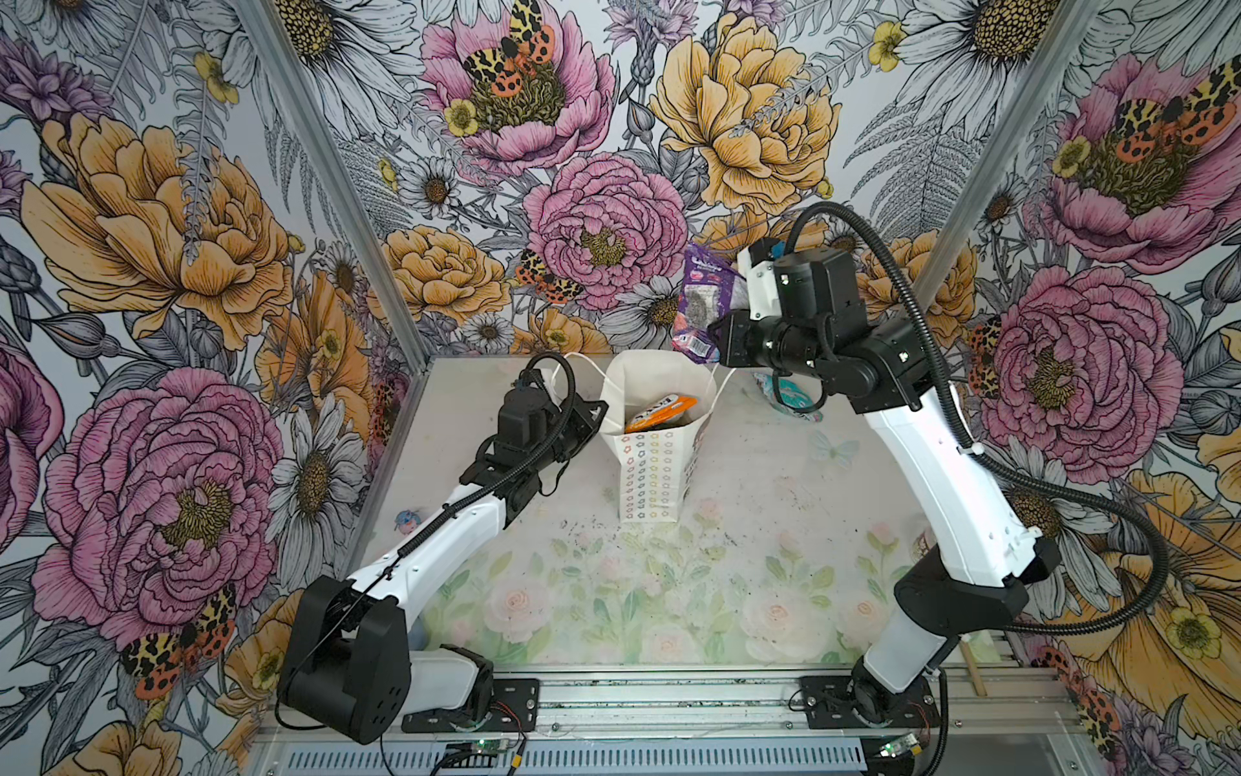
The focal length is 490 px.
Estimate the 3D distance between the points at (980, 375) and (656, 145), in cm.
75.9
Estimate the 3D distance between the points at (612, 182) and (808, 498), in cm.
72.9
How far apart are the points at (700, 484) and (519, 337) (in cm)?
58.6
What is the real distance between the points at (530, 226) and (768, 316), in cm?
62.6
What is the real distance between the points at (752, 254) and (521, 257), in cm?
63.9
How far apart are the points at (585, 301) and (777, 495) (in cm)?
60.6
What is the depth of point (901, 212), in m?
0.987
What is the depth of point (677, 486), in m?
0.874
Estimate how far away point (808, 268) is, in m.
0.446
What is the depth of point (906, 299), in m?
0.384
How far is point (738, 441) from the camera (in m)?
1.088
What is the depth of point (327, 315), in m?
0.905
